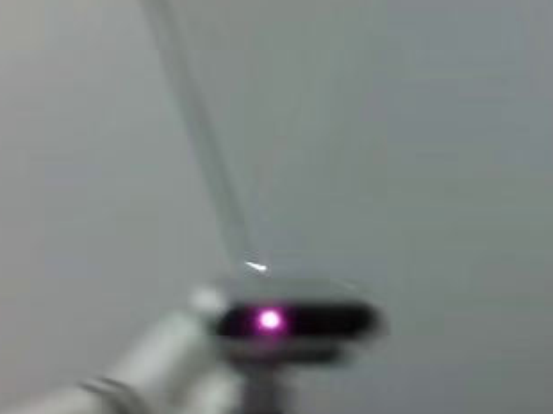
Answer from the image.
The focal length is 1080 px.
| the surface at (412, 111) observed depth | 92.5 cm |
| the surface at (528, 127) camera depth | 93.0 cm |
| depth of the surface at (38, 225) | 89.3 cm |
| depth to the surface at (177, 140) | 91.1 cm |
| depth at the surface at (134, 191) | 90.0 cm |
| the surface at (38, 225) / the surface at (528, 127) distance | 41.8 cm |
